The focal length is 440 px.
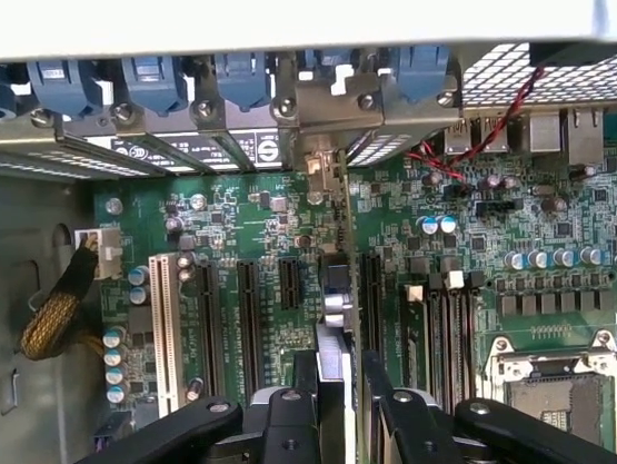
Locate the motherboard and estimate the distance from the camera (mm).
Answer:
(483, 225), 225 mm

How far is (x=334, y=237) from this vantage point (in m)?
0.221

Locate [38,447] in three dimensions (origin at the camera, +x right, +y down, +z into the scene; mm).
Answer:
(-108, 87, 173)

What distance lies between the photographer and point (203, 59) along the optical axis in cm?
10.1

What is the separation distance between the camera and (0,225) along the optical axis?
15.6cm

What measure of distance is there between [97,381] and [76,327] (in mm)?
38

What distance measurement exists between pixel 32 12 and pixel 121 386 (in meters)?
0.191

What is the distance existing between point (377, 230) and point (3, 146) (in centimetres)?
16.1

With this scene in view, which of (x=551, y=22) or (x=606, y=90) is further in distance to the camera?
(x=606, y=90)

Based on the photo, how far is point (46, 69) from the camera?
92 millimetres

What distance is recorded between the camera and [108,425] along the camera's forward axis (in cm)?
20.8

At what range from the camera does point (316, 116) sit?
110mm

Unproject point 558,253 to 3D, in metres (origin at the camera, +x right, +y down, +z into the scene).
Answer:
(0.129, 0.011, 0.225)

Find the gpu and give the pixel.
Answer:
(334, 325)

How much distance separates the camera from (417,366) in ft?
0.738

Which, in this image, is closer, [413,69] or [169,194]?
[413,69]

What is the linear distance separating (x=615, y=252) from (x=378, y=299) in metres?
0.128

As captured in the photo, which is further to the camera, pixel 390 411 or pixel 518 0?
pixel 390 411

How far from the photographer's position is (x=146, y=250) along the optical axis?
217 millimetres
